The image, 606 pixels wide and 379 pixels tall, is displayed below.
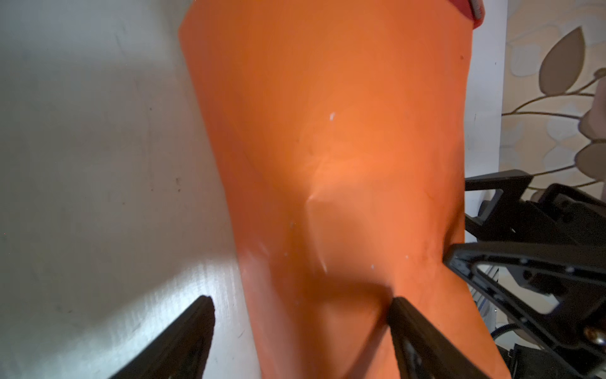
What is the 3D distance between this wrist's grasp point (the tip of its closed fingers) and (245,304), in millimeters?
55

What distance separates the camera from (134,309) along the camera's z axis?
3.96 inches

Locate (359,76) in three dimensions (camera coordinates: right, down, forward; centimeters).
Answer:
(1.9, -3.4, 6.9)

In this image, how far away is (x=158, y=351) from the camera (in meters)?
0.063

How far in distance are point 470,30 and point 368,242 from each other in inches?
4.88

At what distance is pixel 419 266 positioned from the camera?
0.110 meters

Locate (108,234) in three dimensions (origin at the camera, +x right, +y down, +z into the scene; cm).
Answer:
(-8.6, 1.9, 9.3)

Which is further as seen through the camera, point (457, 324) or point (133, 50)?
point (457, 324)

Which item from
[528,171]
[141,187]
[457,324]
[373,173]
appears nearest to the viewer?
[373,173]

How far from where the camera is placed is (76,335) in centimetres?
8.9

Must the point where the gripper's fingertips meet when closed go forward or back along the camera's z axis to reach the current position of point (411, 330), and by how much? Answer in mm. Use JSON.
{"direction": "back", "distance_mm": 19}

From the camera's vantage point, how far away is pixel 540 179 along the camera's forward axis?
0.477 meters

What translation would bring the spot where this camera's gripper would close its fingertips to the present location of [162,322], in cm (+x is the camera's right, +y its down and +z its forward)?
(-7.1, 1.3, 1.4)

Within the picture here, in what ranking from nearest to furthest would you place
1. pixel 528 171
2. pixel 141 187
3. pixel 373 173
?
pixel 373 173
pixel 141 187
pixel 528 171

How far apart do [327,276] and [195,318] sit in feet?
0.170

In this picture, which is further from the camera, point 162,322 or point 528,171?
point 528,171

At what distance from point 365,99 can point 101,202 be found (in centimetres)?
11.5

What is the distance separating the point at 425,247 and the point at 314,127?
0.295 ft

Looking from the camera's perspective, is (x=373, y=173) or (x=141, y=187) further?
(x=141, y=187)

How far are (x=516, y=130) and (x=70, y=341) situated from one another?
2.457 ft

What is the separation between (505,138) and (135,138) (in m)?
0.710

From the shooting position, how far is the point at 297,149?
0.207 feet

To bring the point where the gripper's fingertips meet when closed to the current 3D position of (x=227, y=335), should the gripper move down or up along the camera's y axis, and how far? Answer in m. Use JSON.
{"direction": "down", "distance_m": 0.033}

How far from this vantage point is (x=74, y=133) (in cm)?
8.4

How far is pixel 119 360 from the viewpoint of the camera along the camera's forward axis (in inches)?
3.87

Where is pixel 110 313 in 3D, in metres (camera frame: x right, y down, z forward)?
(-0.087, 0.053, 0.095)

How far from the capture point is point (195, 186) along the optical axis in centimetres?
11.2
